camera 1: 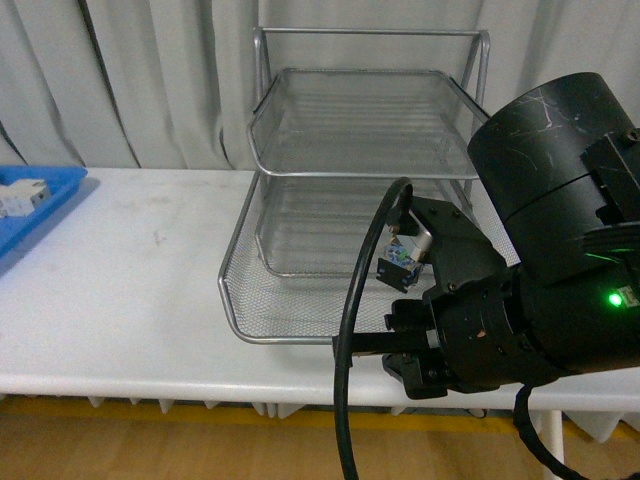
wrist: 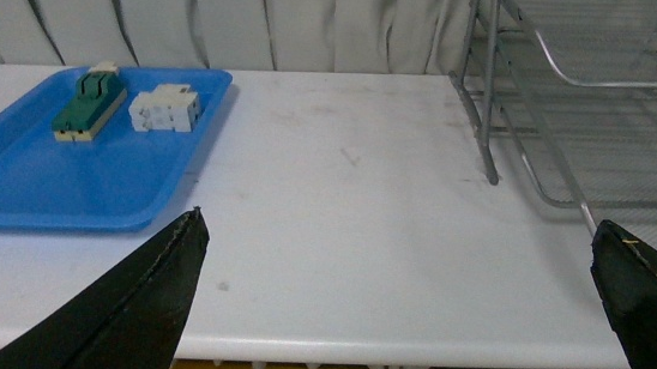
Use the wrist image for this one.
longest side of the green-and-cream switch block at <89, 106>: 120 mm
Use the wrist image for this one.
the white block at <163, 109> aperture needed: 89 mm
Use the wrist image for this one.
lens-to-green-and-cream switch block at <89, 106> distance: 619 mm
